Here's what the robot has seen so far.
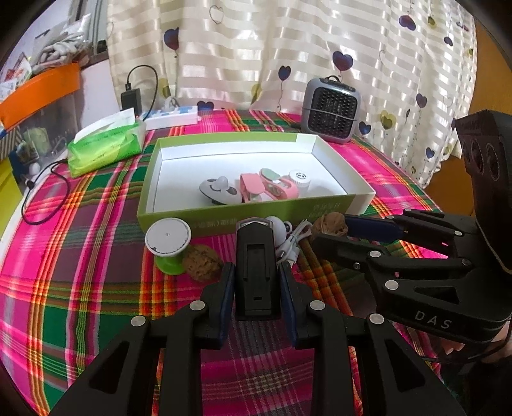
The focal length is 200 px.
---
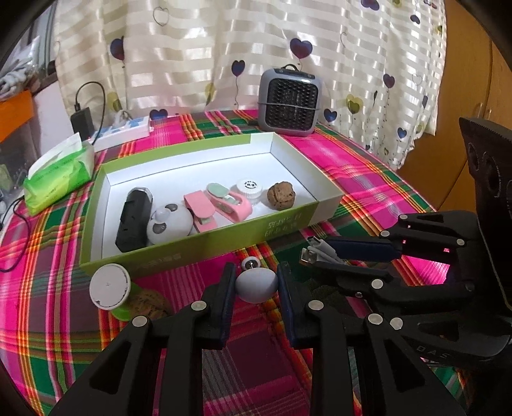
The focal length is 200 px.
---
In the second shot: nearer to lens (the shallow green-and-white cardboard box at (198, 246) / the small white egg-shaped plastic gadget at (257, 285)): small white egg-shaped plastic gadget
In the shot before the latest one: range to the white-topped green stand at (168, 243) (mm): 124
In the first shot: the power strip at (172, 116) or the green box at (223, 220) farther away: power strip
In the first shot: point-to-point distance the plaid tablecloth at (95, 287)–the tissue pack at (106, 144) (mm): 230
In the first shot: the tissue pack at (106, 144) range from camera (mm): 227
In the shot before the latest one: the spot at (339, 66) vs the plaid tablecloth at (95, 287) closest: plaid tablecloth at (95, 287)
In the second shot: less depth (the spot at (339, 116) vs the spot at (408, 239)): spot at (408, 239)
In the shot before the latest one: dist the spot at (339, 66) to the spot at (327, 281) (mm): 595
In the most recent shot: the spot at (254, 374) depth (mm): 98
